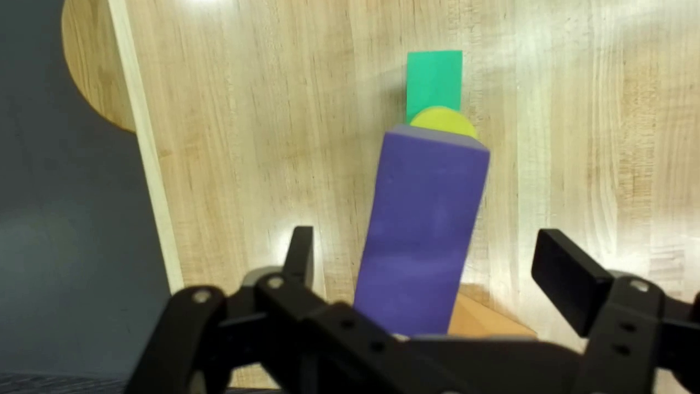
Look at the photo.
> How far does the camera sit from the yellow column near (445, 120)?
Roughly 20.9 cm
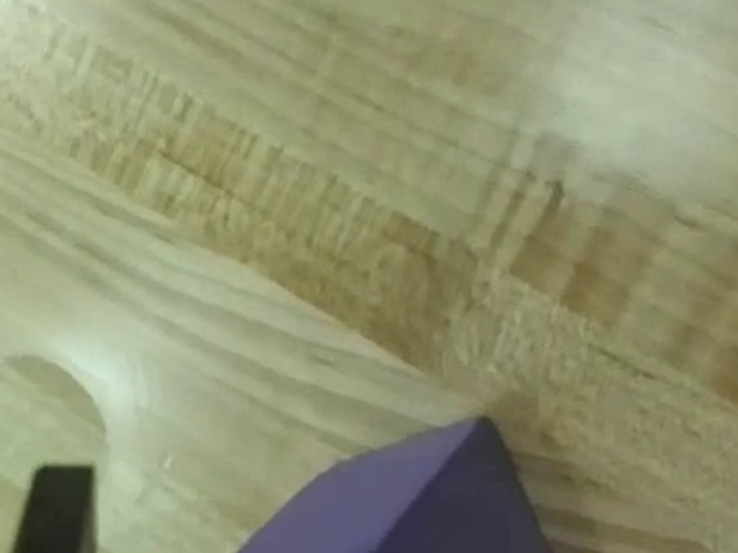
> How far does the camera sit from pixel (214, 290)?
Roughly 26.4 cm
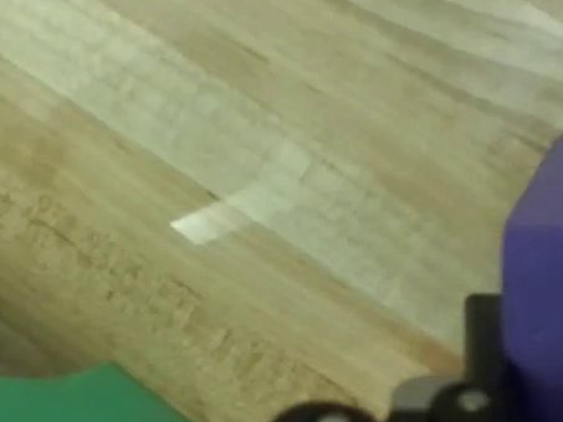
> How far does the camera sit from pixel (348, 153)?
Roughly 21.7 cm
